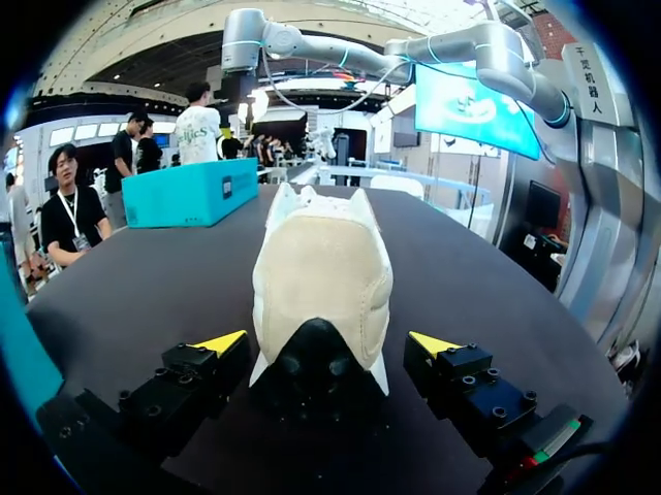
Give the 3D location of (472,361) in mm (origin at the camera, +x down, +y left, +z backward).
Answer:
(40, -53, -60)

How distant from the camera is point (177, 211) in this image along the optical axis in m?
0.401

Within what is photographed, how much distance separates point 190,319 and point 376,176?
167.0cm

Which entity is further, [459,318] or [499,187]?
[499,187]

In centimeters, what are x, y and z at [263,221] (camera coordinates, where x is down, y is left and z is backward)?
(-6.9, 14.3, -46.5)

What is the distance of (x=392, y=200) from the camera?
0.761 meters

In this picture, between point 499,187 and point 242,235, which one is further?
point 499,187

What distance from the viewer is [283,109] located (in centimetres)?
526.7

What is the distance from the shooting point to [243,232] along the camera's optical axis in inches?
15.71

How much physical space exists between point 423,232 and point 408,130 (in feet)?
19.238

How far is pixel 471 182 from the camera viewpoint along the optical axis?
10.127 feet

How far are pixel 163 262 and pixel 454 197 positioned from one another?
131.36 inches

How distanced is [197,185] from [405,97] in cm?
615.6

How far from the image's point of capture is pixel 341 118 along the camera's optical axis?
6.092 meters

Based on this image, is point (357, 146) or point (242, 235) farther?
point (357, 146)

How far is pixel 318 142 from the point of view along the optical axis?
318.6cm

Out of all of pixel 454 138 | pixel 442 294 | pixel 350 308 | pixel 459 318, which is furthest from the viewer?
pixel 454 138

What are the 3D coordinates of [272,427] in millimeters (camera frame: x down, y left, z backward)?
(109, 35, -100)

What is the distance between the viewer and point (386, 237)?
1.345ft

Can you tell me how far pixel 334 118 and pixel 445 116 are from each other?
5.911 metres

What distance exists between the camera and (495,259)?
1.125 feet

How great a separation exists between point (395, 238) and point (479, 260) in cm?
17.3

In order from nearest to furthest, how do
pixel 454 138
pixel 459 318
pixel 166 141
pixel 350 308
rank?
1. pixel 350 308
2. pixel 459 318
3. pixel 454 138
4. pixel 166 141
